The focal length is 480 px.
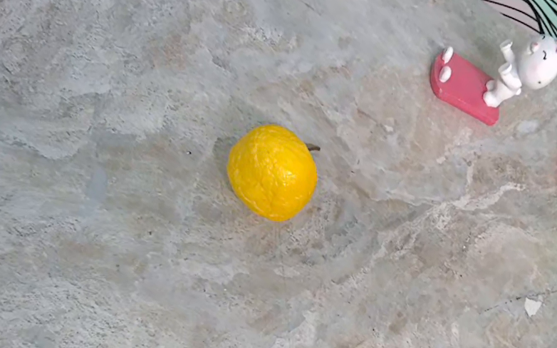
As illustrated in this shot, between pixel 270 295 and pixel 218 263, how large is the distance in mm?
38

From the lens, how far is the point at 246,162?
308 millimetres

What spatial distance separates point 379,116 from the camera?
1.335ft

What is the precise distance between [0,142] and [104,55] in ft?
0.270

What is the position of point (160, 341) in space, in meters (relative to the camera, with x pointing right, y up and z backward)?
(-0.066, -0.091, -0.286)

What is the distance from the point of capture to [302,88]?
39.4cm

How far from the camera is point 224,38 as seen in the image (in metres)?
0.392

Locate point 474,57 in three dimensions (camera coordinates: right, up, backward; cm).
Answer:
(20.1, 11.1, -47.8)

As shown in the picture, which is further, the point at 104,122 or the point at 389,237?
the point at 389,237

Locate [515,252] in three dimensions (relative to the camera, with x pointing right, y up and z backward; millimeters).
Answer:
(210, -64, -391)

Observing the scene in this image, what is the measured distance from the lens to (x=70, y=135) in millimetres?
326

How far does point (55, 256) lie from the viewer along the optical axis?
0.293 meters

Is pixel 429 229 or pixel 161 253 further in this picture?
pixel 429 229

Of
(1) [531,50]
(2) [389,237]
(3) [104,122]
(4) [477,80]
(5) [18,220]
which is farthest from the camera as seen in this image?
(4) [477,80]

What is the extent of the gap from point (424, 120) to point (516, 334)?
0.191 metres

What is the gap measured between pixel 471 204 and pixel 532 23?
280 mm

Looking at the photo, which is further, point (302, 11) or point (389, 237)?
point (302, 11)

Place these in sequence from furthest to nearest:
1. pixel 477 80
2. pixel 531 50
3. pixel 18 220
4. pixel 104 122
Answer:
pixel 477 80 → pixel 531 50 → pixel 104 122 → pixel 18 220

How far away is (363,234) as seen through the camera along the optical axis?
0.354 metres

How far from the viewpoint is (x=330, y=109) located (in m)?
0.394

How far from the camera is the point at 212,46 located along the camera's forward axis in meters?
0.385

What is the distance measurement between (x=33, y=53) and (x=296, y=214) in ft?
0.602

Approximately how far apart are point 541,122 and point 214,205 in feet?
1.163
